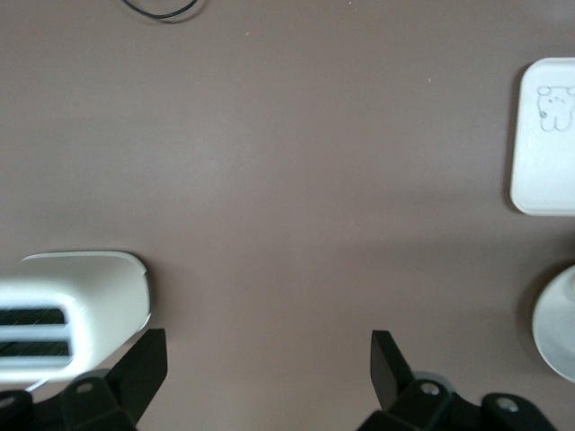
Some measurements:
is the table at (270, 368) further away than 30 cm from cam
Yes or no?

Yes

How far does the spot at (19, 409) lie from the point of view of this shot, in cm?

9.5 cm

Is the spot at (222, 220) at less than 30 cm from the camera? Yes or no?

No

Give me the direct distance from the table at (270, 368) to the spot at (222, 220). Answer in cm.

25.6 cm

